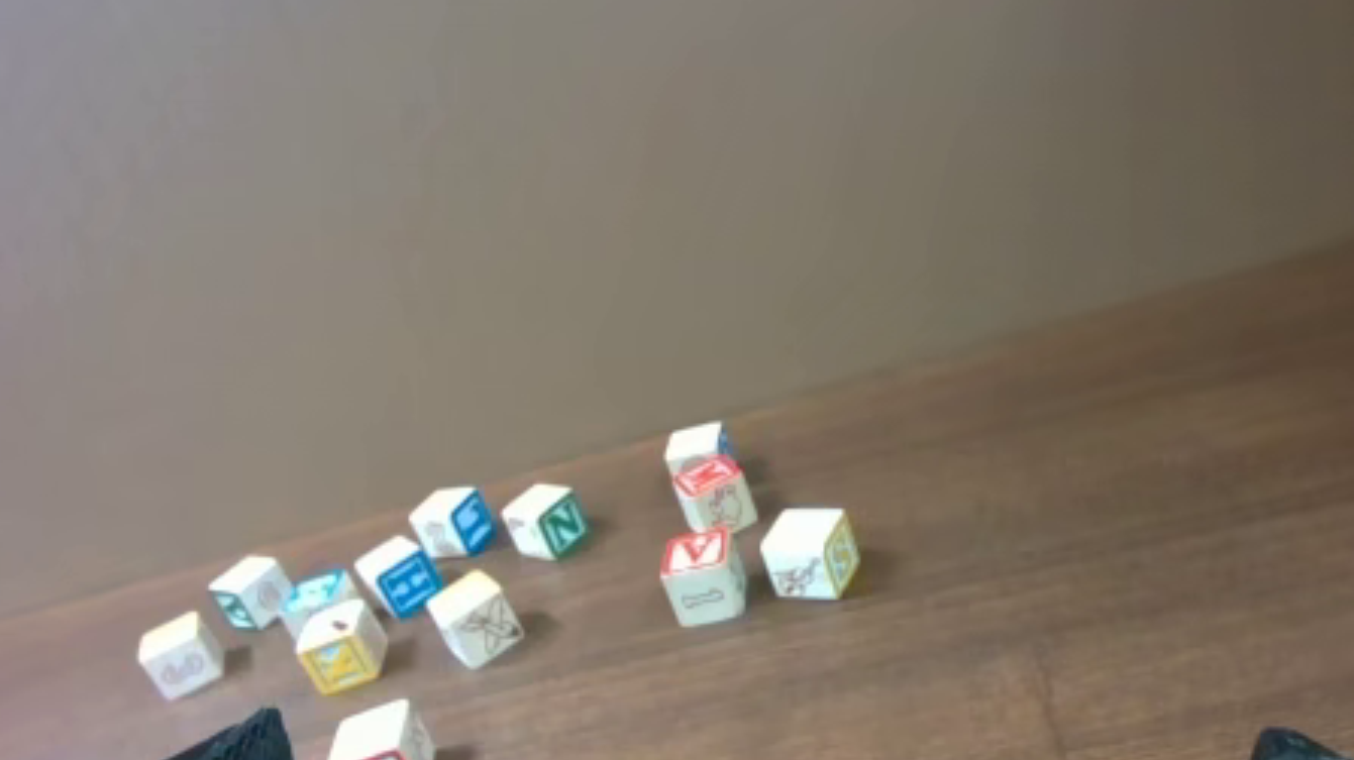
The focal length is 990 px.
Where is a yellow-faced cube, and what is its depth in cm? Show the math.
Pixel: (340, 643)
Endpoints: (329, 610), (356, 684)
Span in pixels = sqrt((356 - 329)**2 + (684 - 610)**2) = 79 px
True span ~ 3.9 cm
Distance from the camera = focal length * true span / span in pixels = 990 * 3.9 / 79 = 48.9 cm
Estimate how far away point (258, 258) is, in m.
0.595
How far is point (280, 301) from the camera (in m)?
0.607
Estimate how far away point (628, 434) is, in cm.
65.5
